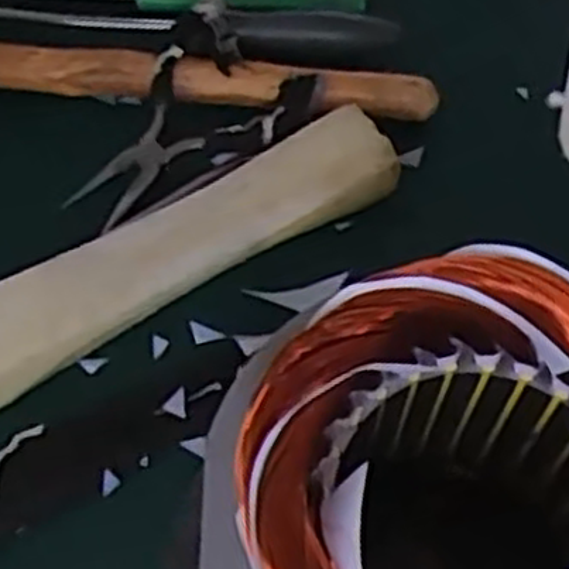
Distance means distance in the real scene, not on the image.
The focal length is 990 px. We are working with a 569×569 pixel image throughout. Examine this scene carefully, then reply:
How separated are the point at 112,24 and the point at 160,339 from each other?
168 mm

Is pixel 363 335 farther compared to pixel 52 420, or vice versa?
pixel 52 420

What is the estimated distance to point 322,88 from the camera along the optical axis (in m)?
0.457

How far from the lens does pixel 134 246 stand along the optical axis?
0.398 m

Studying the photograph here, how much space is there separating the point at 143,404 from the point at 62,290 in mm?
54

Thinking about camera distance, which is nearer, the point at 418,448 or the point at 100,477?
the point at 418,448

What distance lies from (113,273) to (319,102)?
13.4 centimetres

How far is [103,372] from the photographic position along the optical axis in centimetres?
40.3

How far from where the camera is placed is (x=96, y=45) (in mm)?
471

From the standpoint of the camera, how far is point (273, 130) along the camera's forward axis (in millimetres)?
443

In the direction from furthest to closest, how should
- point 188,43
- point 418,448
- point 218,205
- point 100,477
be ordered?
point 188,43
point 218,205
point 100,477
point 418,448

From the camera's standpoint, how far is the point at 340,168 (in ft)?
1.400

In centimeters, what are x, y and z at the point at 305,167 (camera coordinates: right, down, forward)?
(0.9, -5.1, 42.7)

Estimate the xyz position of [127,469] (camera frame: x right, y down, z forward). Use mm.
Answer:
(-59, 69, 381)

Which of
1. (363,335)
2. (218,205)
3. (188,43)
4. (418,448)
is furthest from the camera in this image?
(188,43)

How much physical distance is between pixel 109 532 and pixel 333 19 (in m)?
0.264

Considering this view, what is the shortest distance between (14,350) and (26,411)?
24 mm

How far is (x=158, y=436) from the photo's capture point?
386 millimetres

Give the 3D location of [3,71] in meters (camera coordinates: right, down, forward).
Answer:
(-0.130, -0.099, 0.462)

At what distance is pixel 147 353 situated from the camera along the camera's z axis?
40.7cm

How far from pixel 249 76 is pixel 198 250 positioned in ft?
0.340

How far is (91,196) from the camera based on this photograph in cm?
43.8

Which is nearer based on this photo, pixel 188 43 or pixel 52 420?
pixel 52 420
